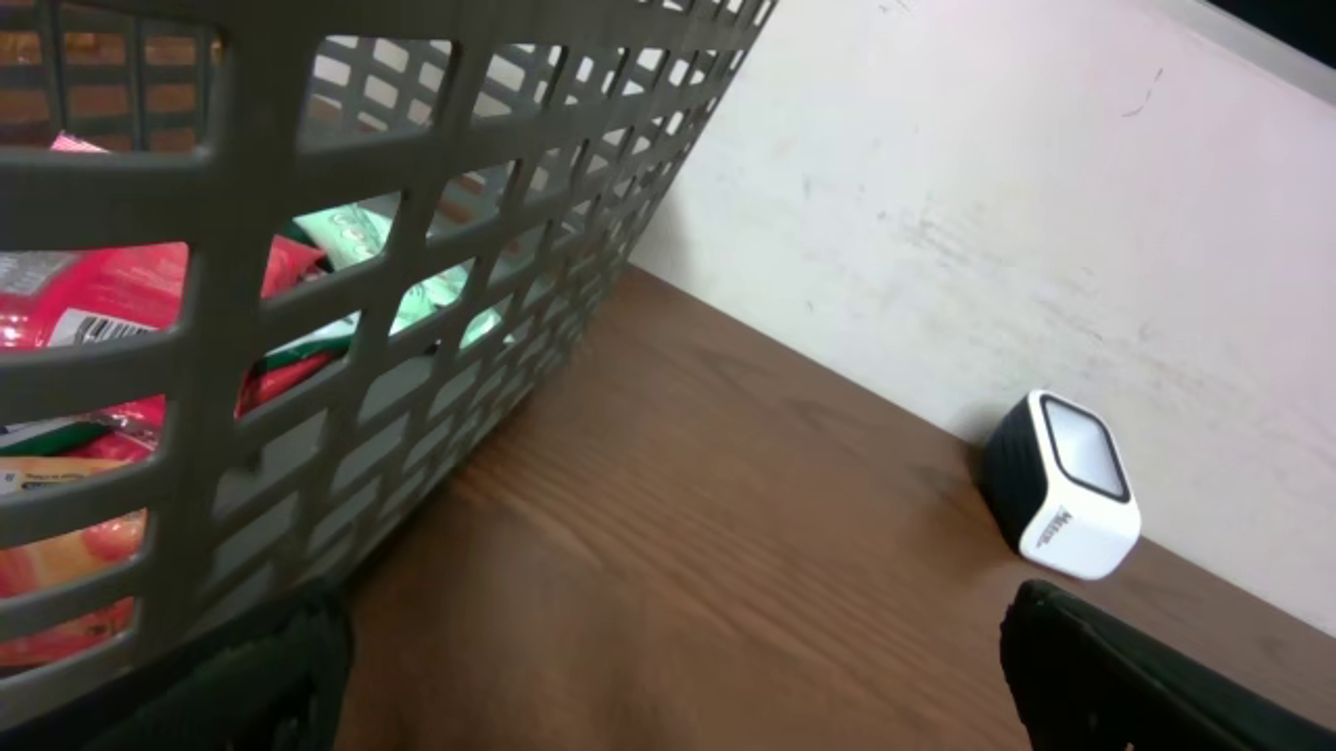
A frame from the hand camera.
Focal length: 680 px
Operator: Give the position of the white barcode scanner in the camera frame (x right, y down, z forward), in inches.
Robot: (10.6, 3.1, 18.7)
